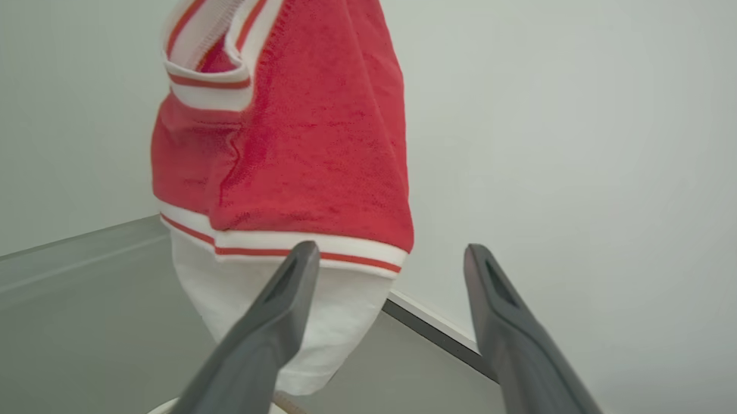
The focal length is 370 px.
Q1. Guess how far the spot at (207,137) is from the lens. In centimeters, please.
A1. About 16.5 centimeters.

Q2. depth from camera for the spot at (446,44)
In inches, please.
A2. 25.9 inches from the camera.

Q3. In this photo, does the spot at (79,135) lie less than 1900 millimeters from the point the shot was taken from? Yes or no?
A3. Yes.

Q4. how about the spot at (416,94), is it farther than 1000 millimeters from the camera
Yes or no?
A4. No.

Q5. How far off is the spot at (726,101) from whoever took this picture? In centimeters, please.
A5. The spot at (726,101) sits about 43.9 centimeters away.

